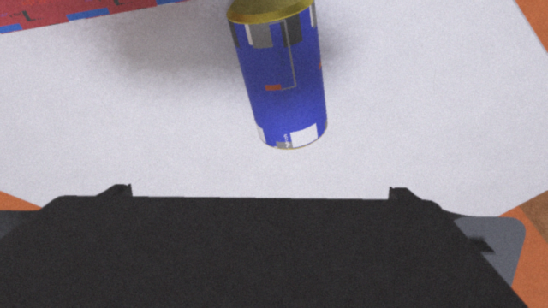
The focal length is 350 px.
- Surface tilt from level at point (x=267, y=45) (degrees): 11
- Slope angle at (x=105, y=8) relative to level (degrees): 0
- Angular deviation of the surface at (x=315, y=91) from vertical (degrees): 42
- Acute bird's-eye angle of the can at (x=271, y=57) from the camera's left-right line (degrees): 79
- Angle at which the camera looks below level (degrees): 50
